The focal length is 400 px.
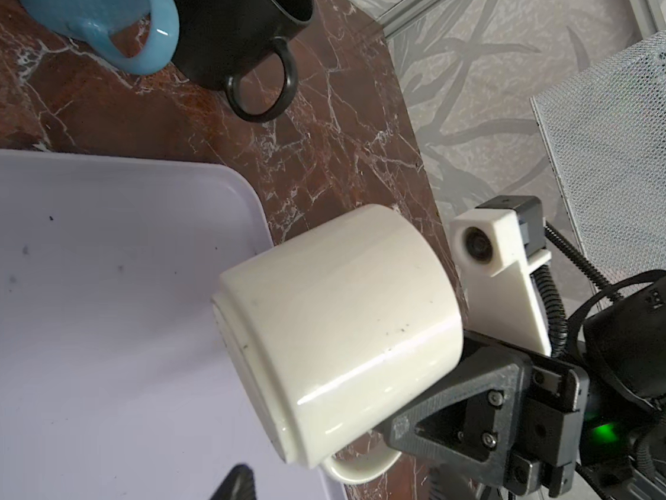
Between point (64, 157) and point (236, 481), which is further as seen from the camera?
point (64, 157)

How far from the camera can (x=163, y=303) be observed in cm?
25.0

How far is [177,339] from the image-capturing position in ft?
0.821

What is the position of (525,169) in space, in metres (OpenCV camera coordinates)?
(0.345, -0.133, 0.703)

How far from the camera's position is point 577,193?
64.9cm

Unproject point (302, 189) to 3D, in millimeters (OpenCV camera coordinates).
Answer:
(-30, -57, 406)

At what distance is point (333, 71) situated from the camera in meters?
0.532

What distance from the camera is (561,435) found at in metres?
0.198

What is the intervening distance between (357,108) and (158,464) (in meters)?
0.470

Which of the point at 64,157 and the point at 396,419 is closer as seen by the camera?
the point at 396,419

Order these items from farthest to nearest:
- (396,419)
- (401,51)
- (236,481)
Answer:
(401,51), (396,419), (236,481)

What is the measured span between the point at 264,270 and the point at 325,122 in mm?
364

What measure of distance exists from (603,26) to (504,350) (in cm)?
64.9

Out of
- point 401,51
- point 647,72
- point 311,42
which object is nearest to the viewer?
point 311,42

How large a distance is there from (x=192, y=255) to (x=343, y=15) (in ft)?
1.576

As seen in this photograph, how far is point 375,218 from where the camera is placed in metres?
0.166

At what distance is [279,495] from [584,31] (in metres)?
0.752

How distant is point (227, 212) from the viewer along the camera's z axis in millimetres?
311

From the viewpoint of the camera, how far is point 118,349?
0.221 m

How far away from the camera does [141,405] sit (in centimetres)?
22.3

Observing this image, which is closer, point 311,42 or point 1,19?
point 1,19

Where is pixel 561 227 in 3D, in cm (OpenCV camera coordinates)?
(39.7, -3.7, 68.2)

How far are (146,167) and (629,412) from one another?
13.64 inches
